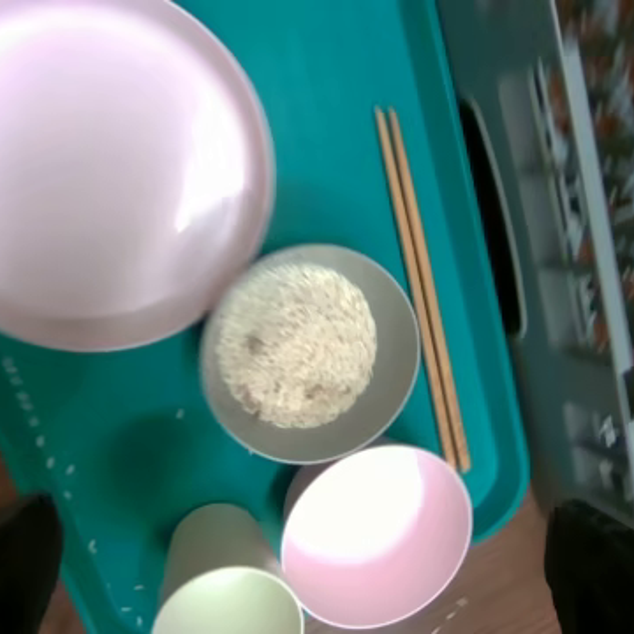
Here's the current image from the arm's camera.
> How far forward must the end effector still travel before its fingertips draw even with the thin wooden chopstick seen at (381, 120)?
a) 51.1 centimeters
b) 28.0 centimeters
b) 28.0 centimeters
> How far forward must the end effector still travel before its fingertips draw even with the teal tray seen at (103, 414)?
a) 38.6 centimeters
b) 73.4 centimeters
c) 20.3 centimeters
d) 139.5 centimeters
c) 20.3 centimeters
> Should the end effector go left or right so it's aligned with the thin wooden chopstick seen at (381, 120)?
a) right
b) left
a) right
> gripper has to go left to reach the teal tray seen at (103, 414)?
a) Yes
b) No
a) Yes
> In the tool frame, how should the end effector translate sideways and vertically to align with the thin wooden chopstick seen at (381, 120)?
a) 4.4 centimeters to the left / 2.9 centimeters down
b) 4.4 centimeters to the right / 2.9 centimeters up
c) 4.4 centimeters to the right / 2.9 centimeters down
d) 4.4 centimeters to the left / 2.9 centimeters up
b) 4.4 centimeters to the right / 2.9 centimeters up
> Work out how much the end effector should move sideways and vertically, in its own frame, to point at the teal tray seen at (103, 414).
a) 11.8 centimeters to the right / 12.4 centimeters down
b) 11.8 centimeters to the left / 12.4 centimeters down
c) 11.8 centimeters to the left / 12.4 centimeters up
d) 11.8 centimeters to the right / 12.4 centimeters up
b) 11.8 centimeters to the left / 12.4 centimeters down
